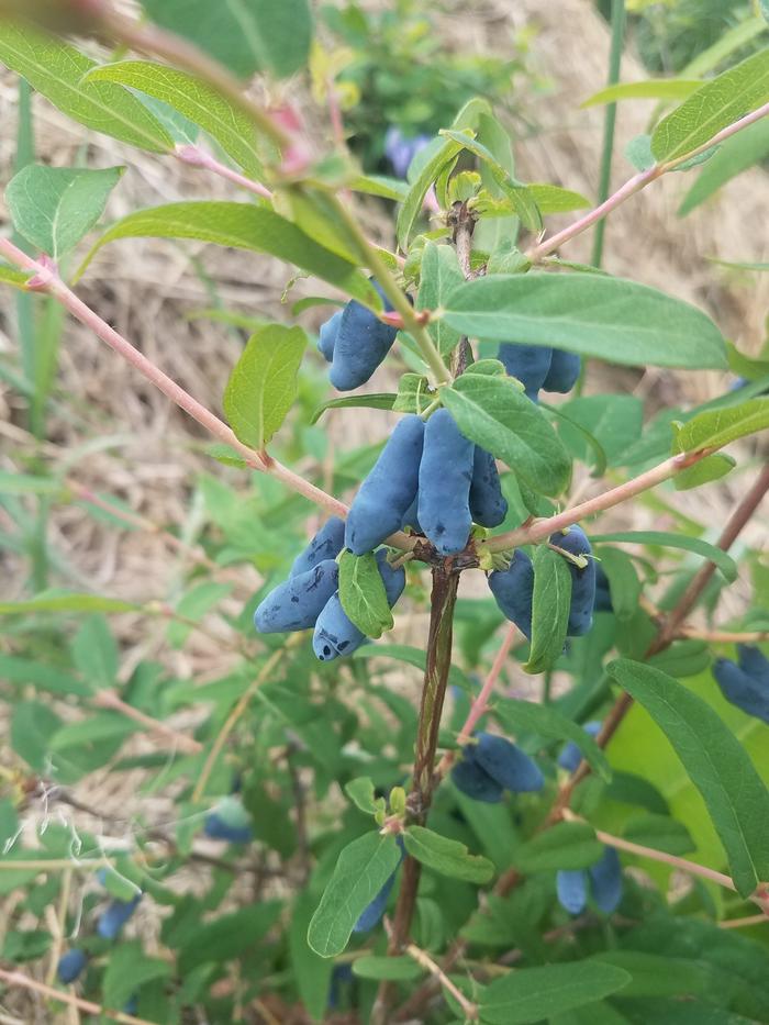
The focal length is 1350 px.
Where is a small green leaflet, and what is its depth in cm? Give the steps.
Location: (243, 236)
Opposite edges: (118, 221), (375, 289)
Span in the image = √((375 - 118)² + (289 - 221)²) = 266 px
True span ≈ 4.3 cm
Depth = focal length · true span / span in the image = 1350 · 4.3 / 266 = 21.8 cm
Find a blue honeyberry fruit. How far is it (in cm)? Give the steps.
Location: (445, 483)
Opposite edges: (444, 409), (447, 554)
Span in the image = √((447 - 444)² + (554 - 409)²) = 145 px
True span ≈ 2.5 cm
Depth = focal length · true span / span in the image = 1350 · 2.5 / 145 = 23.3 cm
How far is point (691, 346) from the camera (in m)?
0.209
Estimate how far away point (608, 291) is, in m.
0.215
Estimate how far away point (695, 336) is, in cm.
21.0
